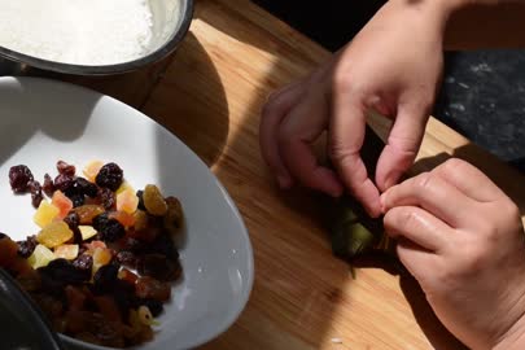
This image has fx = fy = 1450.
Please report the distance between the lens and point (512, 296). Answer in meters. 0.837m
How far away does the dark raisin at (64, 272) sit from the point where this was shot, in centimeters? 77.3cm
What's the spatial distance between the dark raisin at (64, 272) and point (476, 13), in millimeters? 321mm
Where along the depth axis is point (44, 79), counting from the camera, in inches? 32.3in
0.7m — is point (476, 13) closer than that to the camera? no
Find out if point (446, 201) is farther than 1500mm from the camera no
